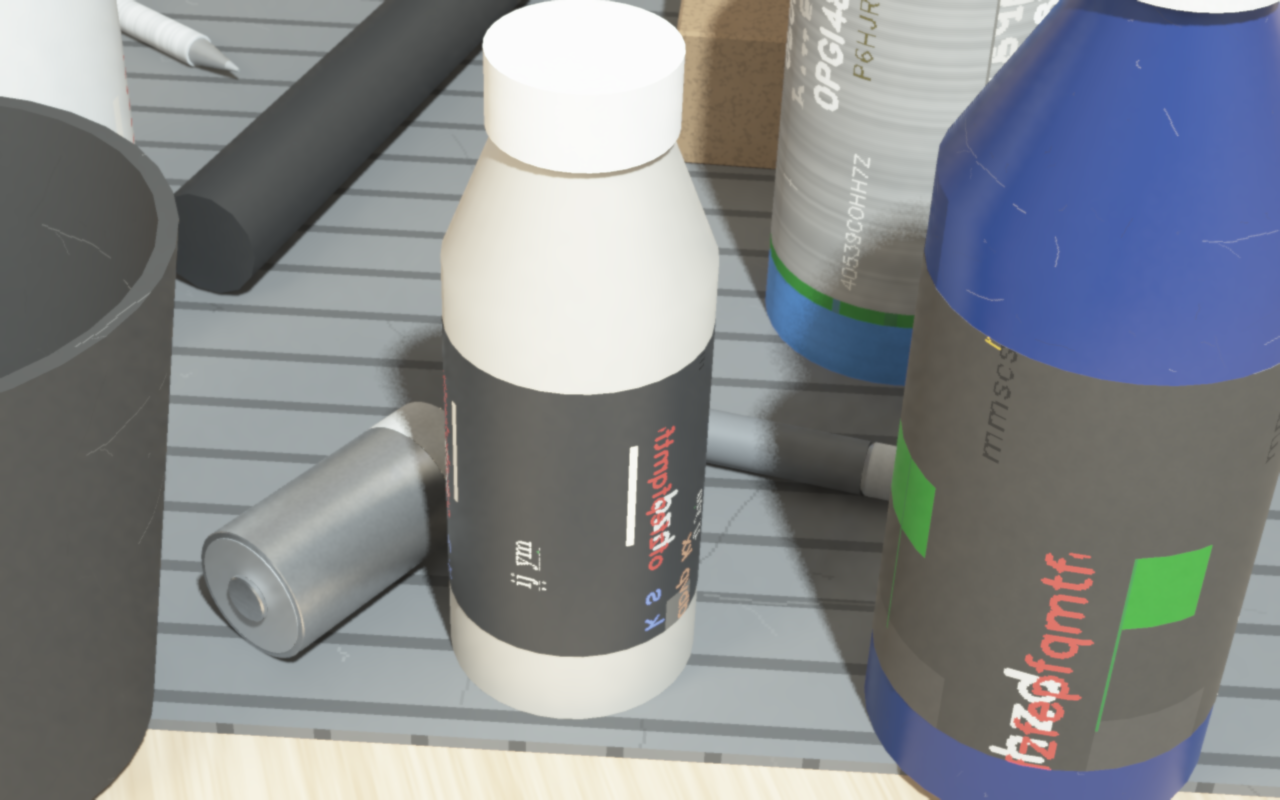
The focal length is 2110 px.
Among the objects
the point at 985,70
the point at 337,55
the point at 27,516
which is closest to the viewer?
the point at 27,516

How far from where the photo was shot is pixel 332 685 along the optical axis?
0.373 m

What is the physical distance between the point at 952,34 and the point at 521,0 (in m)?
0.214

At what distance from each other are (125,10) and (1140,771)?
13.62 inches

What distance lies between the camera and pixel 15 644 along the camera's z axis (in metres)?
0.312

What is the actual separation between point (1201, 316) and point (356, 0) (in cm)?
34.9

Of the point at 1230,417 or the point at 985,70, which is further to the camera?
the point at 985,70

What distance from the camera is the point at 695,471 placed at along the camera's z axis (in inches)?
13.80

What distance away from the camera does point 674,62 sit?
31.0cm

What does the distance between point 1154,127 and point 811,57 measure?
0.144 m

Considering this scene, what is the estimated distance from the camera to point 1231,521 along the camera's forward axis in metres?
0.317

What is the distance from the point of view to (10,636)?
31.0 centimetres

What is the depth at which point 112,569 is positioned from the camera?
0.321 meters

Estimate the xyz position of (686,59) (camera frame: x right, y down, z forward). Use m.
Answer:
(0.011, -0.081, 0.502)

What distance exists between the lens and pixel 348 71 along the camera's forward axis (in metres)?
0.499

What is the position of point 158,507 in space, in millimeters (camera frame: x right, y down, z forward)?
(-76, 17, 334)

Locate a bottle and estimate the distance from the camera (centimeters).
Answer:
[577, 367], 32.2 centimeters

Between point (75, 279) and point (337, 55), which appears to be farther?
point (337, 55)
